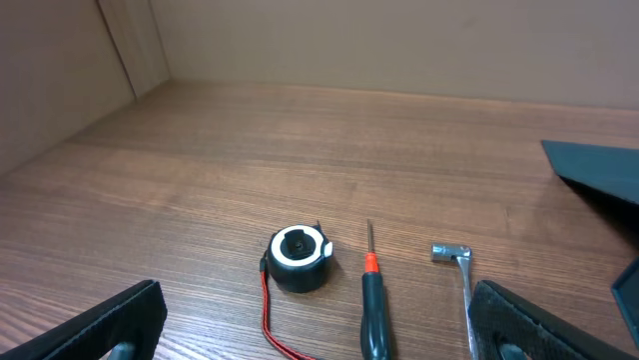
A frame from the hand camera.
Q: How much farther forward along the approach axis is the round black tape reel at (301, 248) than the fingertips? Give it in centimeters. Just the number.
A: 15.0
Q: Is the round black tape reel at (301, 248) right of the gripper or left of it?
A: left
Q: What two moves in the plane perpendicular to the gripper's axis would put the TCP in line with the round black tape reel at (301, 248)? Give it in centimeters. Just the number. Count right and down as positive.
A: (-1.6, 9.9)
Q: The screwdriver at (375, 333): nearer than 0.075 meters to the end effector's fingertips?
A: no
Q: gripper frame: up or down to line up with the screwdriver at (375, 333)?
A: down
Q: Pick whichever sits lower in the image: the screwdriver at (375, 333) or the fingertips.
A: the screwdriver at (375, 333)
